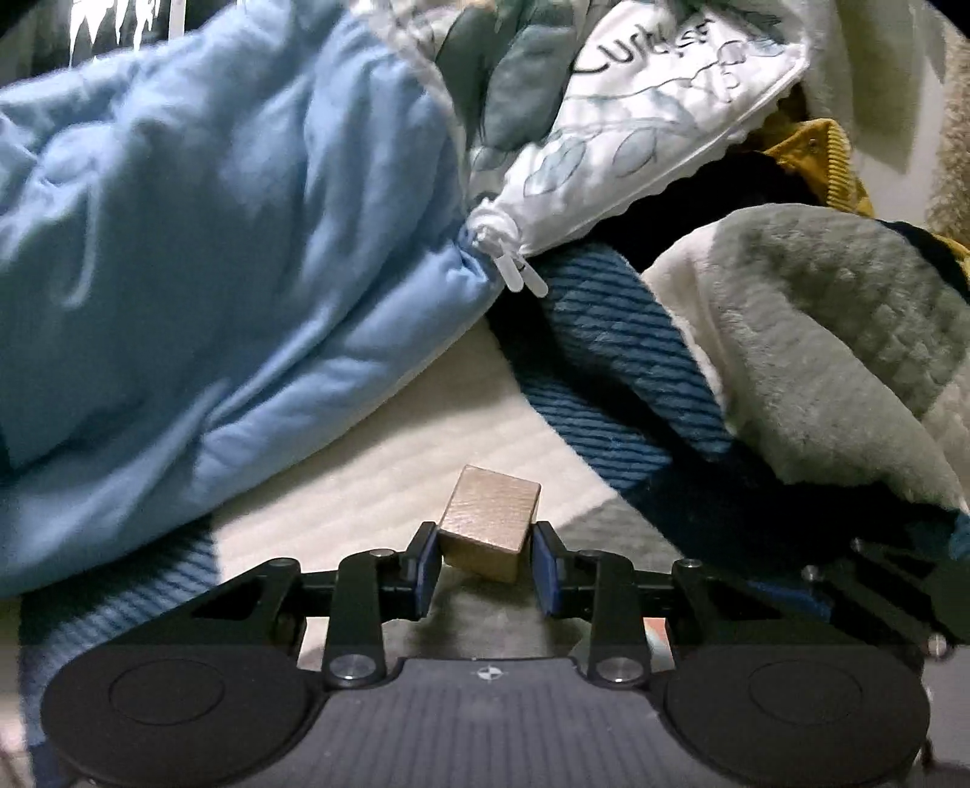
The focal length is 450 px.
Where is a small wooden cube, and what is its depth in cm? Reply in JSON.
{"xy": [486, 520], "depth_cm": 14.5}
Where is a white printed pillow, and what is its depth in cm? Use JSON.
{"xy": [652, 108], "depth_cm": 19.1}
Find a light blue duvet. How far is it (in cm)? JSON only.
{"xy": [234, 250], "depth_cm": 14.7}
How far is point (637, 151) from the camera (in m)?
0.193
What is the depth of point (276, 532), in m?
0.174
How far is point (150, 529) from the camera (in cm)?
14.8
